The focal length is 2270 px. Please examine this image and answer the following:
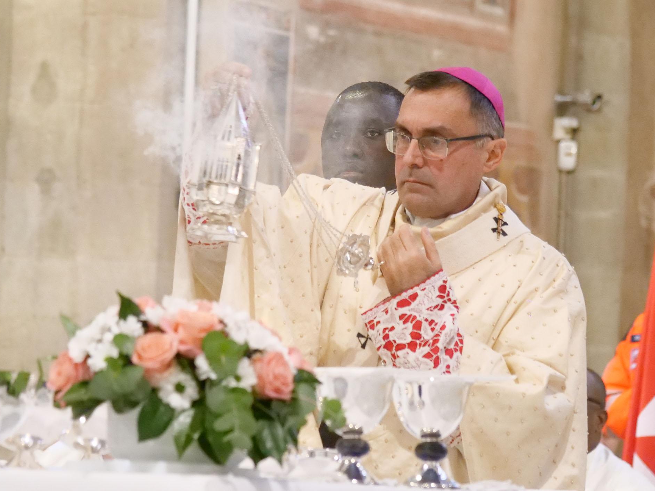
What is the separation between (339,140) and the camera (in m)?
8.21

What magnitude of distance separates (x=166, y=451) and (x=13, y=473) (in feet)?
1.17

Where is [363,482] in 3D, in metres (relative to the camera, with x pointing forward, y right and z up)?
(4.35, 0.07, -0.45)

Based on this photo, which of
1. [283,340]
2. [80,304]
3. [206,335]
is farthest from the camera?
[80,304]

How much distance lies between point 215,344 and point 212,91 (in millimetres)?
1726

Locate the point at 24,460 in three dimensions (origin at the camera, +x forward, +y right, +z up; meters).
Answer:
(4.62, -0.62, -0.44)

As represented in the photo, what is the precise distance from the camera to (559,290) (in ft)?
23.2

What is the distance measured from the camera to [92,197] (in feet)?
42.6

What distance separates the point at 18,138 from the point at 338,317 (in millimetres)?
6523

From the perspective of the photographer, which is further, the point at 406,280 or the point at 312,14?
the point at 312,14

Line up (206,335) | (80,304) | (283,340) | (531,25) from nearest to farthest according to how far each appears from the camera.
1. (206,335)
2. (283,340)
3. (80,304)
4. (531,25)

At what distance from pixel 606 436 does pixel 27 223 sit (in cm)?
361

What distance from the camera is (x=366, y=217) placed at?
23.9ft

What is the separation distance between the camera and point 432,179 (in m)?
6.95

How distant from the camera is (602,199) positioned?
16.3 meters

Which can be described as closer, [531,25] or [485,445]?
[485,445]

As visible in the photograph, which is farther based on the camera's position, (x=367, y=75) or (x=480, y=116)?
(x=367, y=75)

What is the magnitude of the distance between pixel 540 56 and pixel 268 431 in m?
12.1

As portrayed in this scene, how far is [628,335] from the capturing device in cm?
1311

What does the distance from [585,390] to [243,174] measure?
2375mm

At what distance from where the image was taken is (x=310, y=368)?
4152mm

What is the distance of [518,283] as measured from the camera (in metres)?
7.04

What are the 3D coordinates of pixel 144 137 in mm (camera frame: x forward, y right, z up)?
(13218, -1064, 629)
